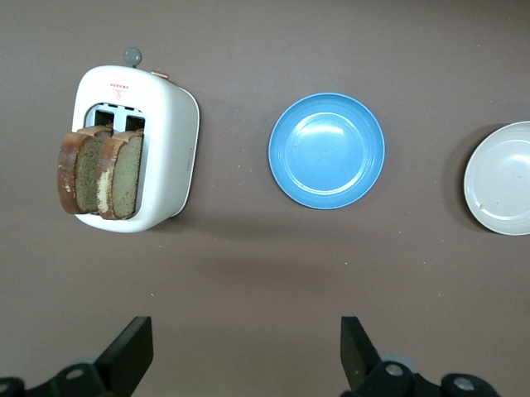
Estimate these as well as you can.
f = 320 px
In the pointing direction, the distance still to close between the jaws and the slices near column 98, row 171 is 19.5 centimeters.
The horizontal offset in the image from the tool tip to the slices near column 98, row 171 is 17.6 centimeters to the left.
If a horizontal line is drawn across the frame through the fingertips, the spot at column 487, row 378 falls below it.
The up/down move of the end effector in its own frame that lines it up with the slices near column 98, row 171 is 7.9 centimeters up.
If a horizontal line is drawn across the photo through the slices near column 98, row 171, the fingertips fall below it.
